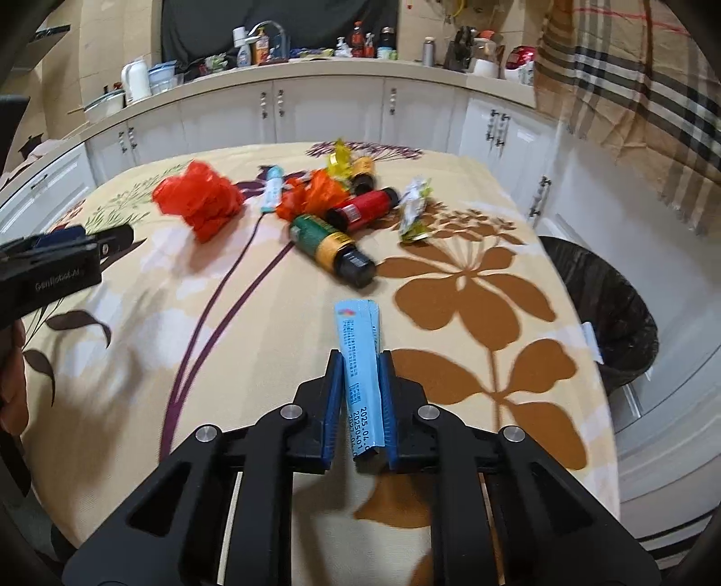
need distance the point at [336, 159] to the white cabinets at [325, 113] 90 cm
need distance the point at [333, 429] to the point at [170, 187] 18 cm
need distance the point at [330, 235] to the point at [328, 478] 14 cm
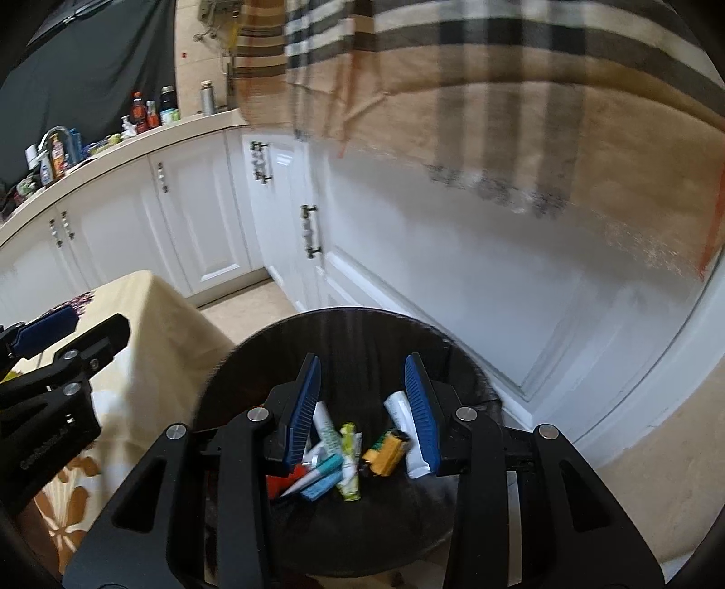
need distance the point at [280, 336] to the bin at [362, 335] 10 cm
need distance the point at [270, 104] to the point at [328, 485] 55 cm
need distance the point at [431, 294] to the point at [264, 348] 21 cm
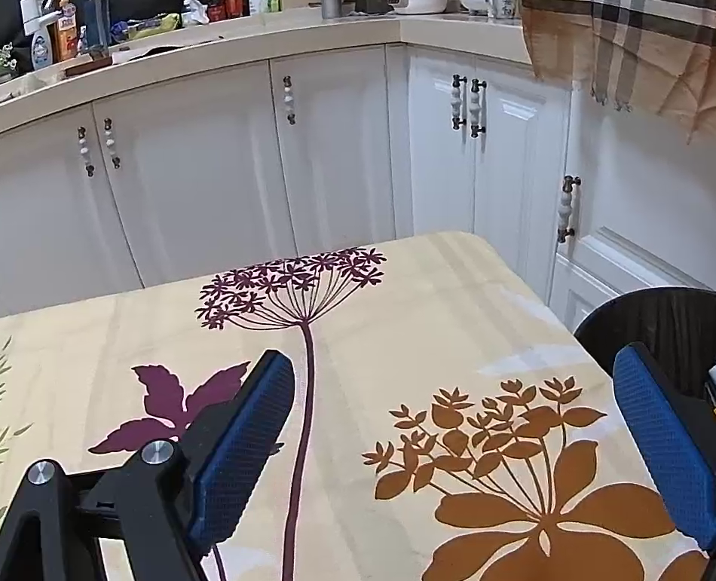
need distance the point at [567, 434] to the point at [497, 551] 9 cm
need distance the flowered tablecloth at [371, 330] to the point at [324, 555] 18 cm
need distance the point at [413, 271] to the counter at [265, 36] 81 cm
